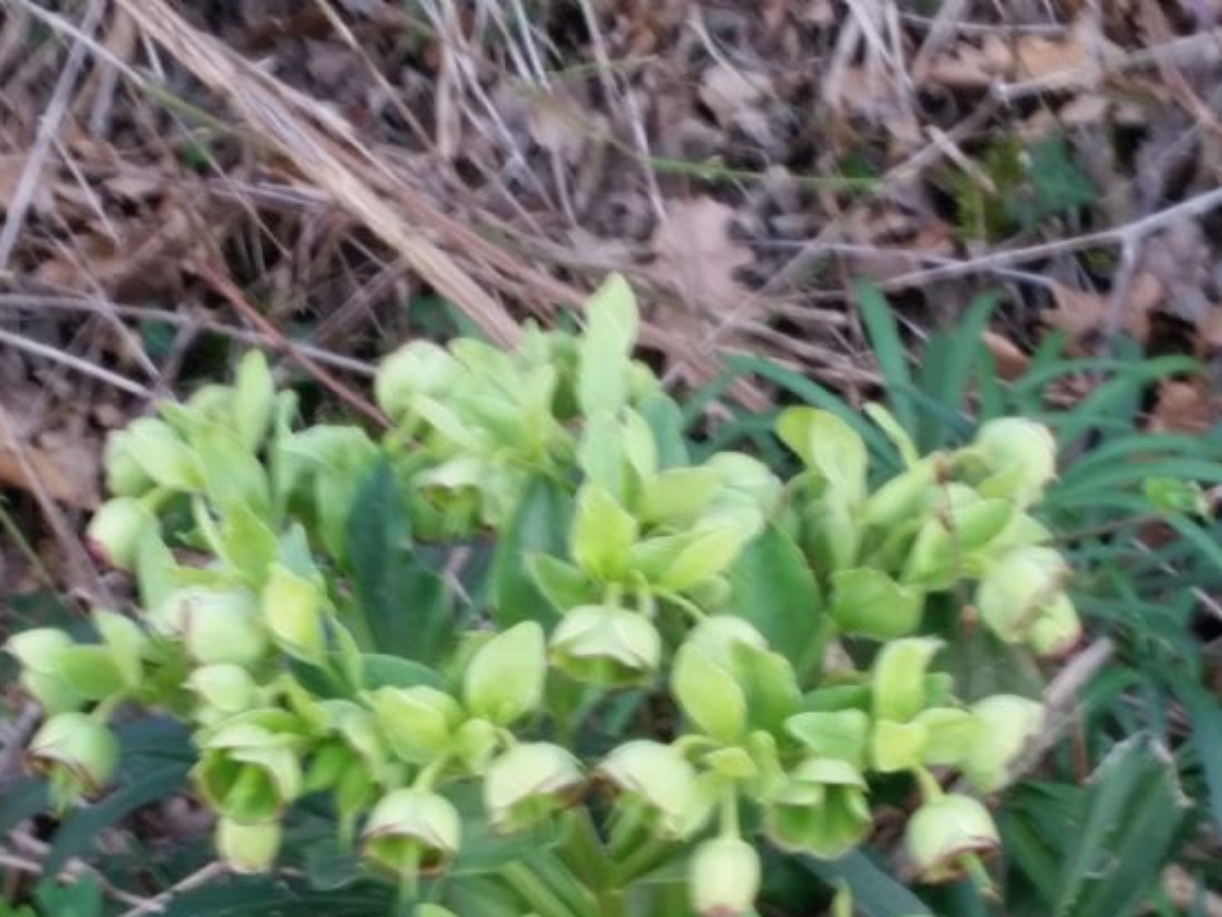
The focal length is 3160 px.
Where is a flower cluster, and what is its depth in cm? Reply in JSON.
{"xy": [586, 628], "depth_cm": 55.2}
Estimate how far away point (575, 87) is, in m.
1.006
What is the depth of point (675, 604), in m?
0.577
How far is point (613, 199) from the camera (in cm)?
99.0
